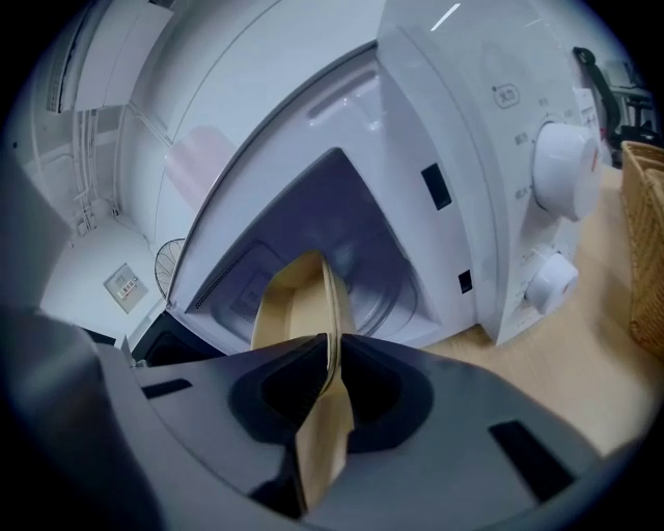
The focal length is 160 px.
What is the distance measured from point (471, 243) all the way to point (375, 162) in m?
0.082

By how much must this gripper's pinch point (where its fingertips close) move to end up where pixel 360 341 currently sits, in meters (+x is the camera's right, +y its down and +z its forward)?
(0.024, -0.003, -0.016)

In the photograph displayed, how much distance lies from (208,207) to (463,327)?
26.1 cm

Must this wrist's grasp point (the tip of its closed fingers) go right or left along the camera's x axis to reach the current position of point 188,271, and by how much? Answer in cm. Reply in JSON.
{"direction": "left", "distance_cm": 13.6}

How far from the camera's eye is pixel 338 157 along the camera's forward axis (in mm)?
71

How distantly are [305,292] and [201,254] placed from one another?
0.438ft

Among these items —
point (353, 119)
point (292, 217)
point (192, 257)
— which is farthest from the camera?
point (292, 217)

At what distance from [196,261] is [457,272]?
216 millimetres

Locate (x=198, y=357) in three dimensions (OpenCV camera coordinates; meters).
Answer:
(-0.209, 0.148, 0.176)

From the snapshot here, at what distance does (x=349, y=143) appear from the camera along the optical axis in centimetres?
6.4

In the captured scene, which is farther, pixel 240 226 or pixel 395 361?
pixel 240 226

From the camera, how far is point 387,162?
0.068 metres

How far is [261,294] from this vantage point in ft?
1.161

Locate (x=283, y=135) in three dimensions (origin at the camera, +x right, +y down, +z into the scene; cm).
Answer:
(-2.4, -6.2, 6.2)

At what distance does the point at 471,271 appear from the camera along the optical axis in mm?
99

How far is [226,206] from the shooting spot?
8.5 cm

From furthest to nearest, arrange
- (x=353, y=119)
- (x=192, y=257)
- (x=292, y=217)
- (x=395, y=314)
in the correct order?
(x=292, y=217), (x=395, y=314), (x=192, y=257), (x=353, y=119)

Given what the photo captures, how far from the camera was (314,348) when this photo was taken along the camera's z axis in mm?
89

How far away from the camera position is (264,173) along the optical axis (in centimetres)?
7.3

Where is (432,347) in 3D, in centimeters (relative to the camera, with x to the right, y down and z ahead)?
(12.8, 11.1, 16.8)

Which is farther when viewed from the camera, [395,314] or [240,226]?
[395,314]

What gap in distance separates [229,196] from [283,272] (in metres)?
0.152

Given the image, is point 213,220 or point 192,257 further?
point 192,257

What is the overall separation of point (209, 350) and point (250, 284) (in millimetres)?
169

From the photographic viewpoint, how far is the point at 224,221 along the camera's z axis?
3.57 inches

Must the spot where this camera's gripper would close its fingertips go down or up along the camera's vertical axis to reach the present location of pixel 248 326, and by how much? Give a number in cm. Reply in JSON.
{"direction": "down", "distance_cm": 7.9}

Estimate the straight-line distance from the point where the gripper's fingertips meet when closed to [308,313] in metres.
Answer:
0.082
